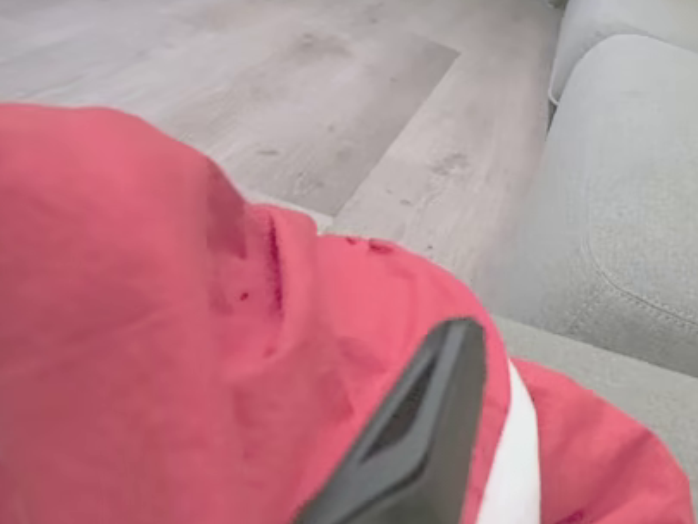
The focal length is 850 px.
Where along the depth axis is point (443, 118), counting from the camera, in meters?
1.811 m
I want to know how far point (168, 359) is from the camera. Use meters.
0.176 m
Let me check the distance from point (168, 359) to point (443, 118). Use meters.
1.680 m
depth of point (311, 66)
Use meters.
1.860 m
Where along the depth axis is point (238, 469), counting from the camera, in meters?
0.172 m
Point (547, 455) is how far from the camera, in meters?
0.268 m
